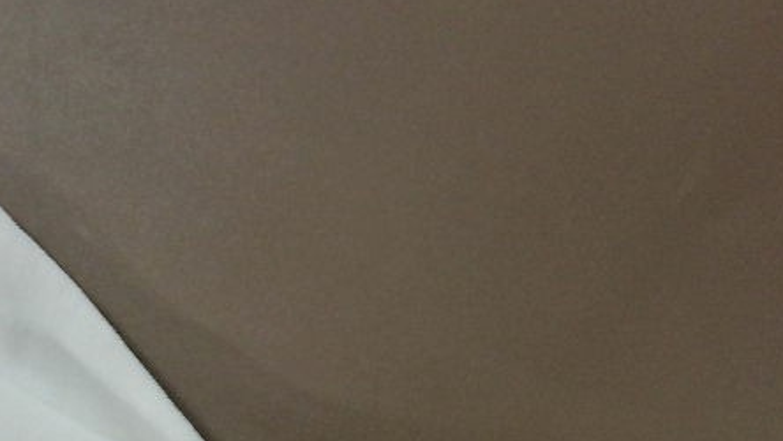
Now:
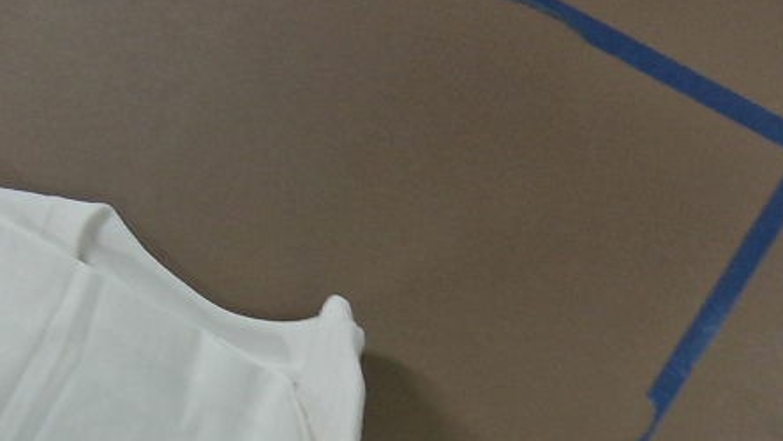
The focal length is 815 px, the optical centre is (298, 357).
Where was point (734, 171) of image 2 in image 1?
out of view
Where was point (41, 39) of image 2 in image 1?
out of view
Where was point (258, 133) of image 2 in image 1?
[212, 13]
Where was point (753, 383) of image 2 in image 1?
out of view
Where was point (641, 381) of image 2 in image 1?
out of view
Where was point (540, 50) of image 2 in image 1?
out of view
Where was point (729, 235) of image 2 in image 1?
out of view
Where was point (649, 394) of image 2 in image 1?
out of view
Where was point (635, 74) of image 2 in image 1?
out of view
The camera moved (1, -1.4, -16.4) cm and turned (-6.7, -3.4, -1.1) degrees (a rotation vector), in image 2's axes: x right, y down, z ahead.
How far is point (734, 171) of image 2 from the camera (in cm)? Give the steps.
Same point in image 1: out of view, so can't triangulate
Depth by eye ≈ 33.0 cm
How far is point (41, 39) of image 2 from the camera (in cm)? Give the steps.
Same point in image 1: out of view, so can't triangulate
Depth by eye ≈ 38.2 cm
